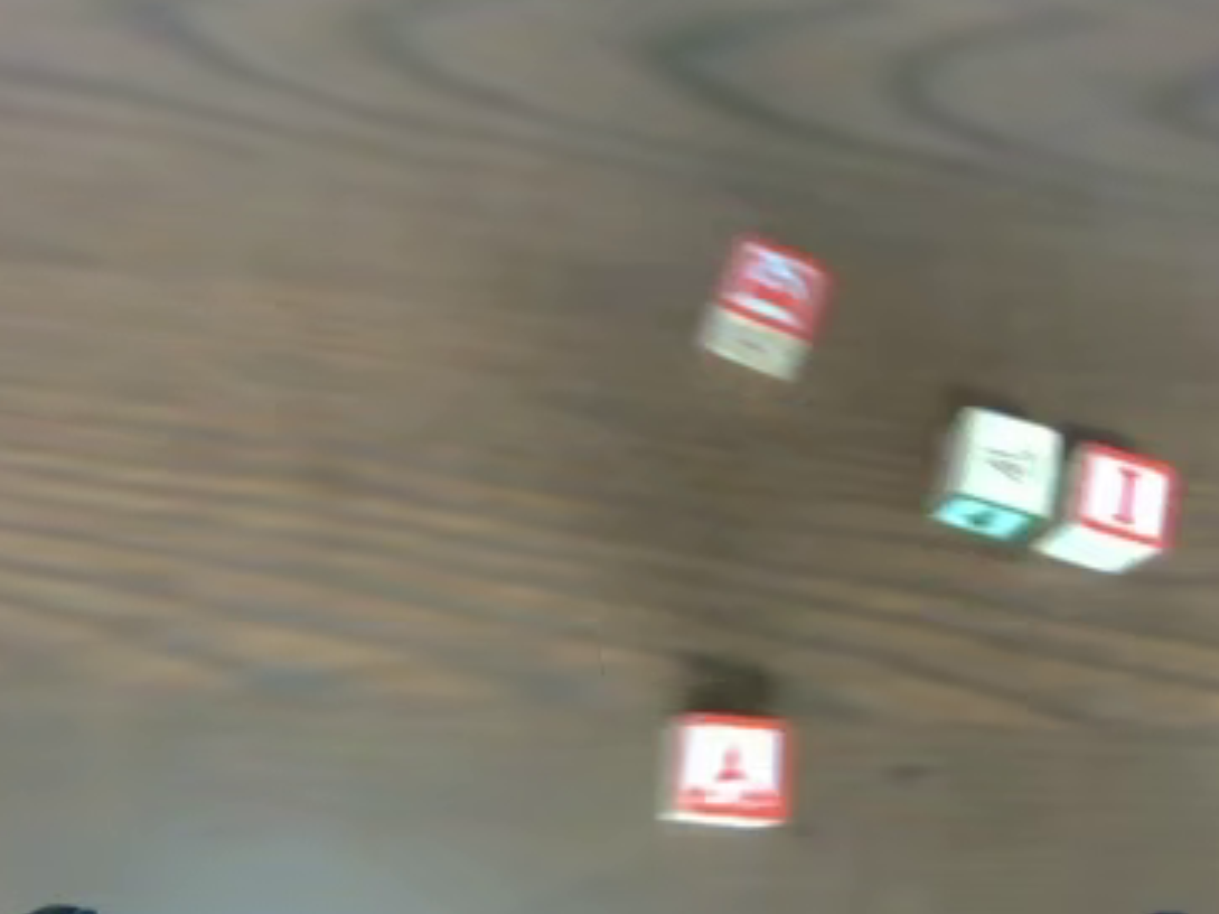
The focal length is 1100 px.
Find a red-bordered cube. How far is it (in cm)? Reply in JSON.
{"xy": [1116, 519], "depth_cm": 34.6}
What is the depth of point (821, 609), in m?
0.364
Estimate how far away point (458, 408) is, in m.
0.372
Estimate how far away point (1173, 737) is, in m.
0.362
